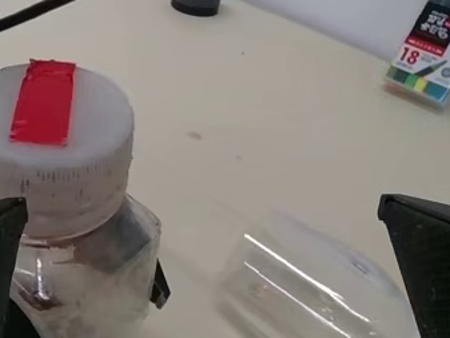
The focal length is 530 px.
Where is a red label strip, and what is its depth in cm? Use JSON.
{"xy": [44, 103], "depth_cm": 12.3}
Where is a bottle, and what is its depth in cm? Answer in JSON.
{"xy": [86, 257], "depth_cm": 13.3}
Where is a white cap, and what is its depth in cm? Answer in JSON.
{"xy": [71, 185], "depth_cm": 11.8}
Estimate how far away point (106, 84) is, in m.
0.134
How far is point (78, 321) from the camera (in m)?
0.134
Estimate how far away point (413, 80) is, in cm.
56.2
